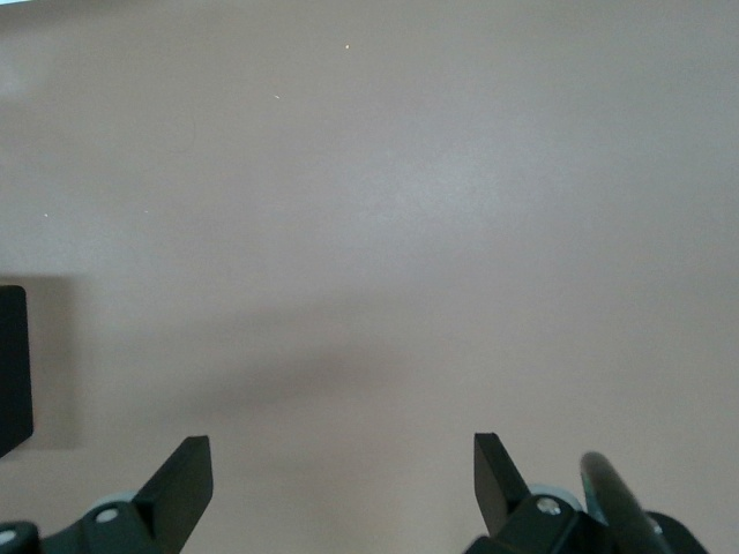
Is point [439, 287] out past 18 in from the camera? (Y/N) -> Y
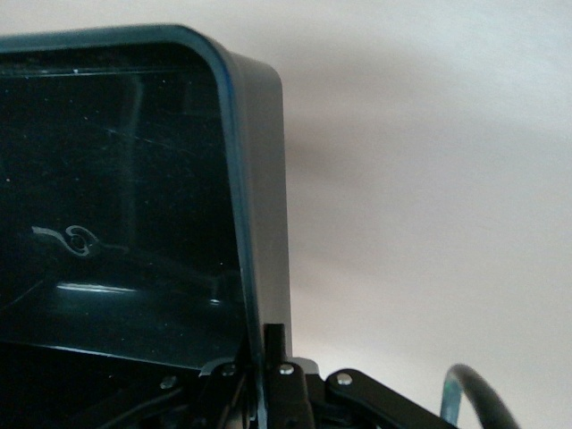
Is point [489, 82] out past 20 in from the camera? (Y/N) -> N
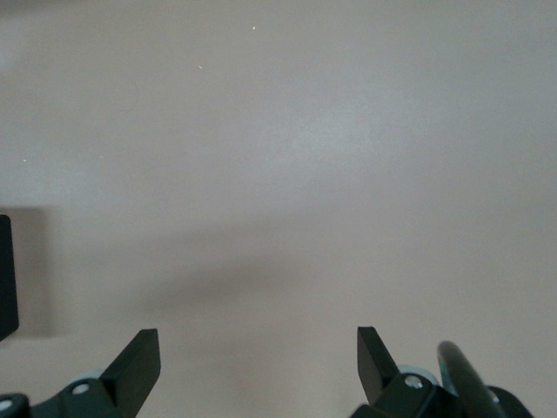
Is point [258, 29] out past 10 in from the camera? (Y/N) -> Y
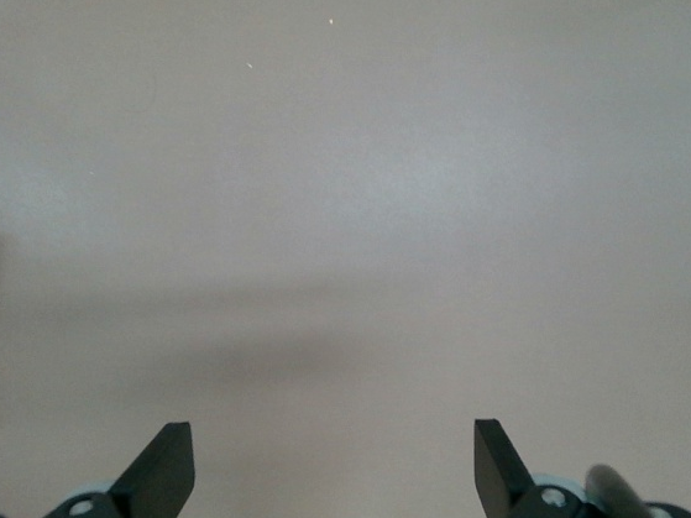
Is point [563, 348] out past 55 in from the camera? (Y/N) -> N
